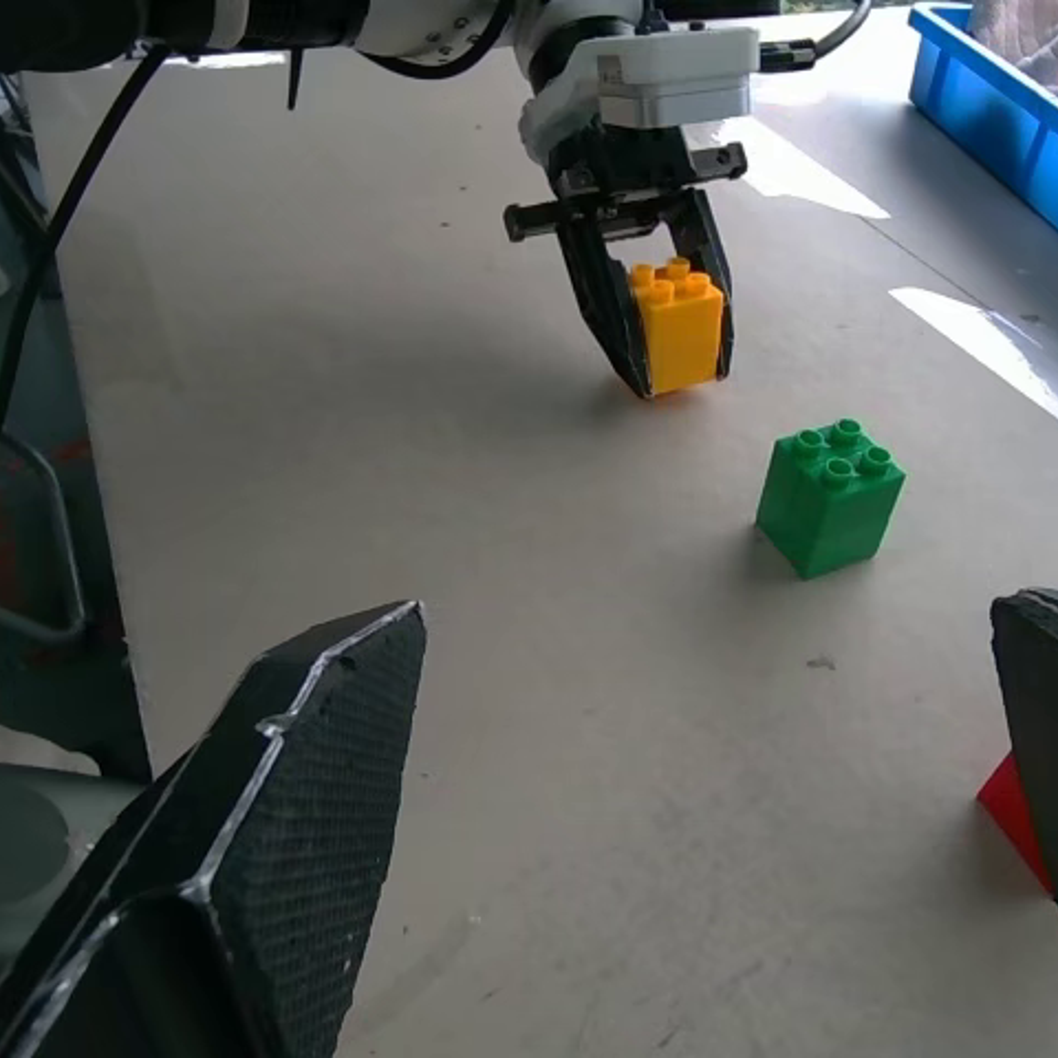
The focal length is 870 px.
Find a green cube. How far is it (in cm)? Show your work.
Position in the image: (834, 486)
Opposite edges: (774, 541), (883, 449)
Size in pixels = sqrt((883 - 774)**2 + (541 - 449)**2) = 143 px
Actual size ~ 4.6 cm
Depth = focal length * actual size / size in pixels = 870 * 4.6 / 143 = 28.0 cm
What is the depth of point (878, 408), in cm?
35.1
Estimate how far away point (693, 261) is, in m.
0.333
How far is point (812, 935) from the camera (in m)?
0.202
